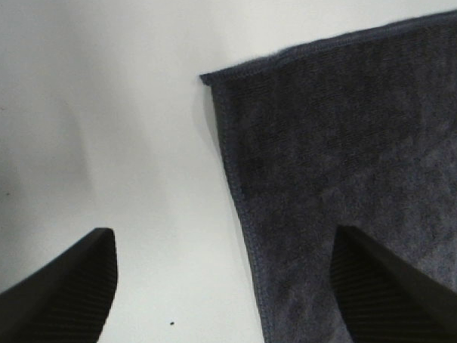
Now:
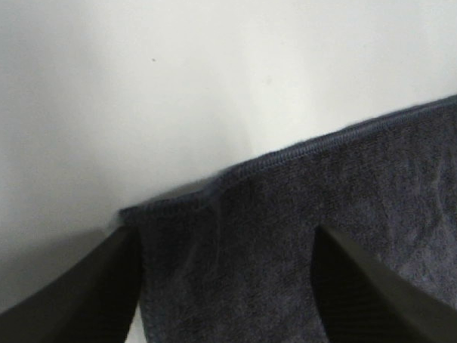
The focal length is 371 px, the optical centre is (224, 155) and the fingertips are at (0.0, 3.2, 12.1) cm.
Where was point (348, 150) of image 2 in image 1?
[389, 43]
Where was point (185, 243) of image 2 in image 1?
[250, 101]
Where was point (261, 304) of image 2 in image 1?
[308, 157]
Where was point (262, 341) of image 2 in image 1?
[308, 185]
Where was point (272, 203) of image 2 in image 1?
[320, 81]
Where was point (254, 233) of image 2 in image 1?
[305, 103]
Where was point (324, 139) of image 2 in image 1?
[368, 32]
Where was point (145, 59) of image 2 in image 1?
out of view
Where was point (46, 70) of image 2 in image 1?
out of view
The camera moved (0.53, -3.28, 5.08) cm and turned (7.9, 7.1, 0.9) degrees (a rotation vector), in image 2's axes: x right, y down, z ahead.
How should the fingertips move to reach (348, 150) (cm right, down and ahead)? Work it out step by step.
In image 1: (389, 43)
Lens distortion: small
Corrected for the turn = (389, 43) rotated by (-7.9, -7.1, -0.9) degrees = (331, 99)
Parallax in y = 99 - 150 = -51 px
Pixels from centre = 99 - 155 = -56 px
Depth = (focal length * move down - pixels from centre * move ahead) / parallax = (371 * (-3.28) - (-56) * 5.08) / (-51) = (-1216.88 - (-284.48)) / (-51) = -932.4 / (-51) = 18.3 cm
Right of the camera = (x - centre x) * depth / focal length = (348 - 224) * 18.3 / 371 = 6.1 cm
Down from the camera = (y - centre y) * depth / focal length = (150 - 155) * 18.3 / 371 = -0.2 cm
Offset = (right, down, depth) - fingertips = (6.1, -0.2, 18.3) - (0.0, 3.2, 12.1) = (6.1, -3.4, 6.2) cm
Between the fingers? no
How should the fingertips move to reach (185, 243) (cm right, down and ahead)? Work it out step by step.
In image 1: (250, 101)
Lens distortion: small
Corrected for the turn = (250, 101) rotated by (-7.9, -7.1, -0.9) degrees = (203, 153)
Parallax in y = 153 - 243 = -90 px
Pixels from centre = 153 - 155 = -2 px
Depth = (focal length * move down - pixels from centre * move ahead) / parallax = (371 * (-3.28) - (-2) * 5.08) / (-90) = (-1216.88 - (-10.16)) / (-90) = -1206.72 / (-90) = 13.4 cm
Right of the camera = (x - centre x) * depth / focal length = (185 - 224) * 13.4 / 371 = -1.4 cm
Down from the camera = (y - centre y) * depth / focal length = (243 - 155) * 13.4 / 371 = 3.2 cm
Offset = (right, down, depth) - fingertips = (-1.4, 3.2, 13.4) - (0.0, 3.2, 12.1) = (-1.4, 0.0, 1.3) cm
Between the fingers? maybe
